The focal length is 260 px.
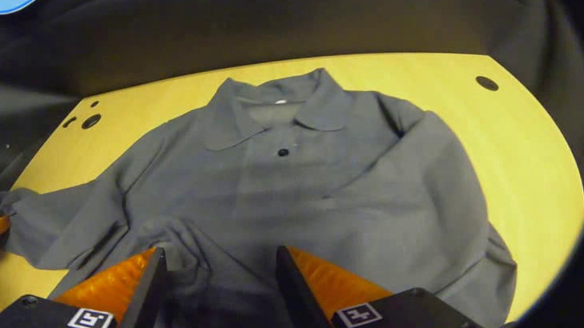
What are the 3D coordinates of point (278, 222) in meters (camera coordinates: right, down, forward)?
(-0.011, 0.064, 0.245)

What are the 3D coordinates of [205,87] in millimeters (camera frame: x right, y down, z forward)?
(-159, -166, 448)

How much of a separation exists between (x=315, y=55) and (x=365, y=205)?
364 millimetres

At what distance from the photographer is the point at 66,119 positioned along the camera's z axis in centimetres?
44.9

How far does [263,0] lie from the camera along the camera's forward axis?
0.33m

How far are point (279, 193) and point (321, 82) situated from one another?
216 millimetres

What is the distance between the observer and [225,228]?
244mm

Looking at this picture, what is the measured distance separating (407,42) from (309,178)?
40.2cm

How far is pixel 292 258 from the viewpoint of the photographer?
134 mm

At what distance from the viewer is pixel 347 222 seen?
233mm

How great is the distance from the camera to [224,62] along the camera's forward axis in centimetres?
46.4

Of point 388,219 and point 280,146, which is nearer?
point 388,219

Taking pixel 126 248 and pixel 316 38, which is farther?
pixel 316 38

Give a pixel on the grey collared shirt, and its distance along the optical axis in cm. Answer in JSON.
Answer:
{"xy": [307, 185], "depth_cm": 27.4}

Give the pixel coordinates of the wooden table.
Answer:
(531, 169)

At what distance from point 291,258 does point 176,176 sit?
222 millimetres

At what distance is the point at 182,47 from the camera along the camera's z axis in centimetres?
40.5

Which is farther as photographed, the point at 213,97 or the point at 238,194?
the point at 213,97

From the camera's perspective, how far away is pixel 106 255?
0.21m
